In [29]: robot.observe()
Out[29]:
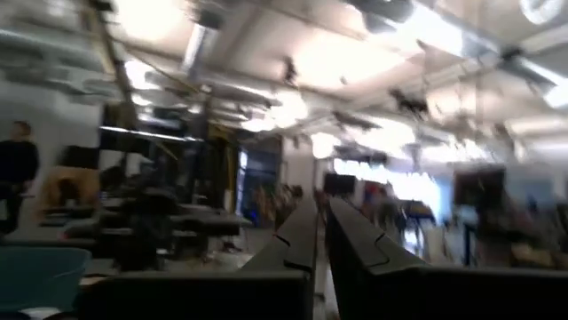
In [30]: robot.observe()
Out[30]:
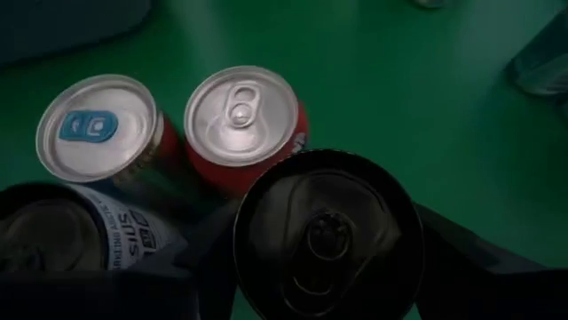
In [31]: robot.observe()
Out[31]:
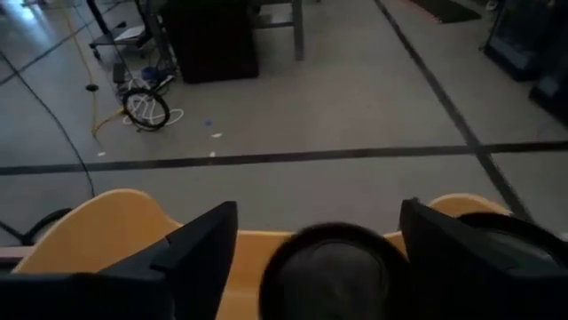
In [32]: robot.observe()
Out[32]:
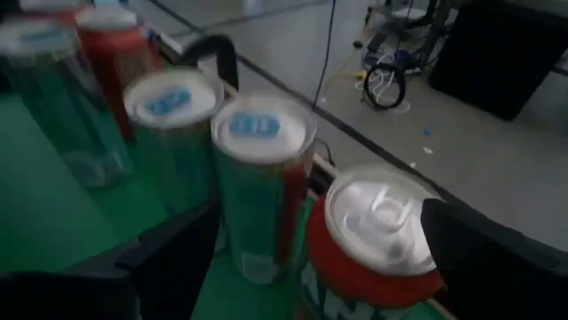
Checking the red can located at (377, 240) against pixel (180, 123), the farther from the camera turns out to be pixel (180, 123).
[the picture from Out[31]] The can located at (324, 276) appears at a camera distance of 10 cm.
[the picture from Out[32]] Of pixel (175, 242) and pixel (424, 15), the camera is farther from pixel (424, 15).
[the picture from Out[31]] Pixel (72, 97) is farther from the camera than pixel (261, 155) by 71 cm.
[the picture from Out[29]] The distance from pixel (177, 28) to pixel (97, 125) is 198 cm.
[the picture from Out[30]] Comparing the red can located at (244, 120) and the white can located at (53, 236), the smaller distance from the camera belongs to the white can.
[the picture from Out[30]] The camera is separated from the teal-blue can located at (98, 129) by 13 cm.
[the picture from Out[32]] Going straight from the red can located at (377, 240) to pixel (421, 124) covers 191 cm.
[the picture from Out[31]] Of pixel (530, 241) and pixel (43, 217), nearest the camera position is pixel (530, 241).
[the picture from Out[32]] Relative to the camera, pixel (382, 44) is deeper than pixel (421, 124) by 81 cm.
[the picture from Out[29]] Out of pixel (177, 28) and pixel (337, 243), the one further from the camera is pixel (177, 28).
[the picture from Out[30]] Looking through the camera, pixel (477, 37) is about 30 cm away.
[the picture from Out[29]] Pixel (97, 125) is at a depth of 404 cm.
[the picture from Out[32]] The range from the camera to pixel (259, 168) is 13 cm.
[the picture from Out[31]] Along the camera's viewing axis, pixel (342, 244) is 11 cm out.
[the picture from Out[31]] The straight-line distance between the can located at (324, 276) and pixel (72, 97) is 294 cm.
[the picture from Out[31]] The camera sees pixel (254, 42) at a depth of 215 cm.
